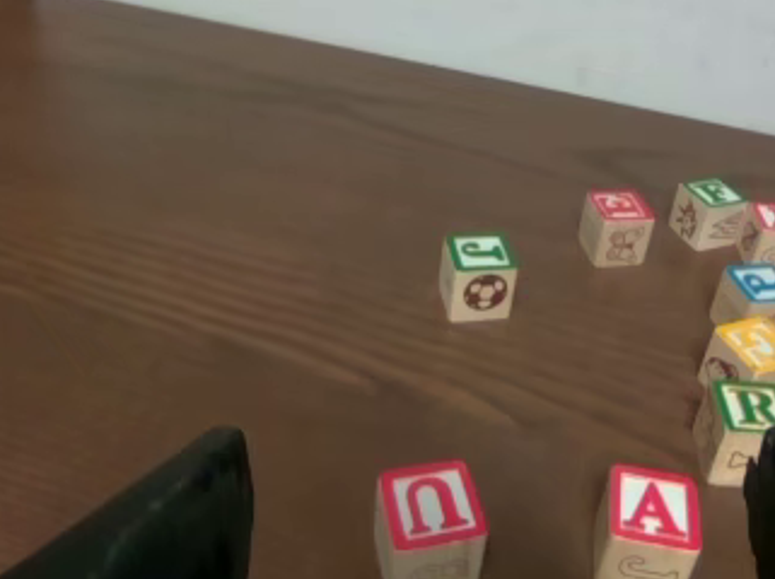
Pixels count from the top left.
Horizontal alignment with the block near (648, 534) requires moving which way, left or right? right
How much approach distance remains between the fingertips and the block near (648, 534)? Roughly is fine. 11 centimetres
